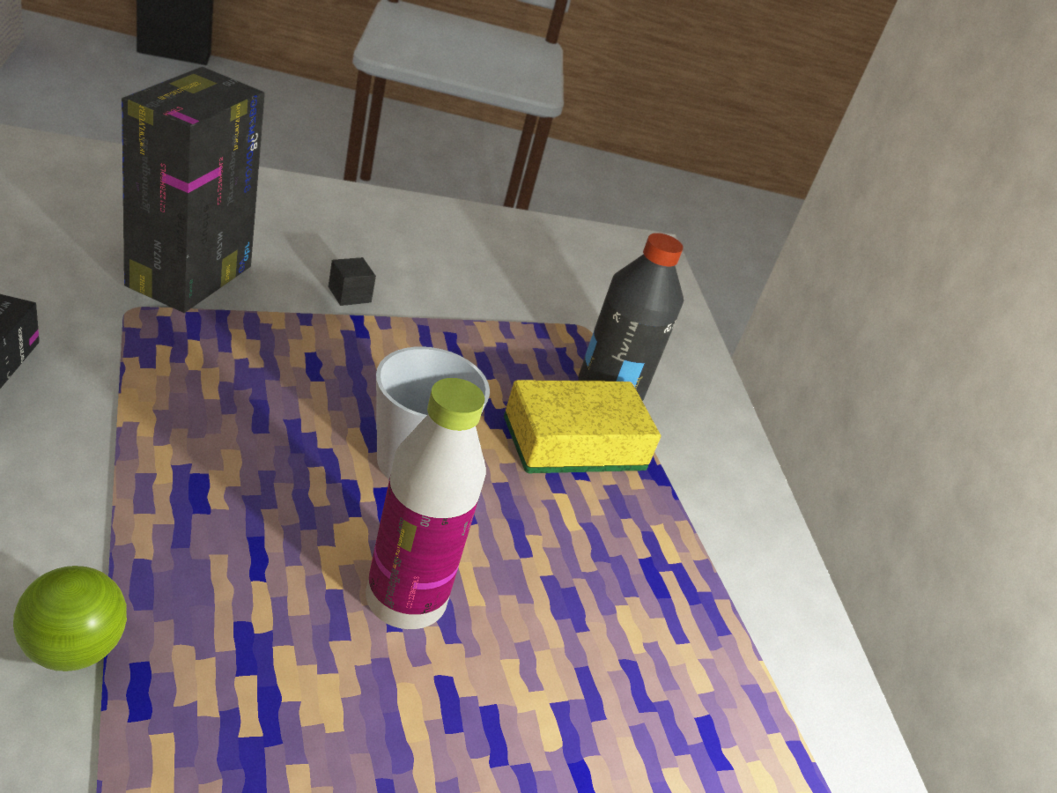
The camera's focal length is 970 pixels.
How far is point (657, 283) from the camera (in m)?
0.791
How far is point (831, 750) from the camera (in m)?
0.631
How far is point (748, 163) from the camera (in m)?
3.068
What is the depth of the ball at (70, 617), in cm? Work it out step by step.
True span ≈ 5.5 cm
Edge pixels: (70, 566), (70, 670)
Apparent span = 670 - 566 = 104 px
Depth = focal length * true span / apparent span = 970 * 5.5 / 104 = 51.3 cm
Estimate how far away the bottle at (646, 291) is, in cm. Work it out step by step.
True span ≈ 13.2 cm
Edge pixels: (615, 380), (667, 234)
Apparent span = sqrt((667 - 615)^2 + (380 - 234)^2) = 155 px
Depth = focal length * true span / apparent span = 970 * 13.2 / 155 = 82.6 cm
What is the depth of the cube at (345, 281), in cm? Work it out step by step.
True span ≈ 4.3 cm
Edge pixels: (328, 283), (375, 279)
Apparent span = sqrt((375 - 328)^2 + (283 - 279)^2) = 47 px
Depth = focal length * true span / apparent span = 970 * 4.3 / 47 = 88.7 cm
